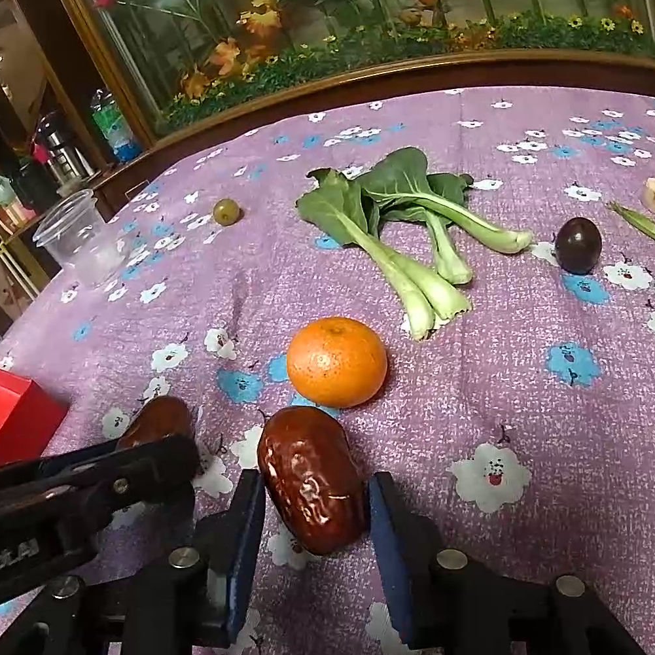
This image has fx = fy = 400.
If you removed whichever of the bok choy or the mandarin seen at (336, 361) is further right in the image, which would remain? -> the mandarin
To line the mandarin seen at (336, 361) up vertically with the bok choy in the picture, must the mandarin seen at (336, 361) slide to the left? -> no
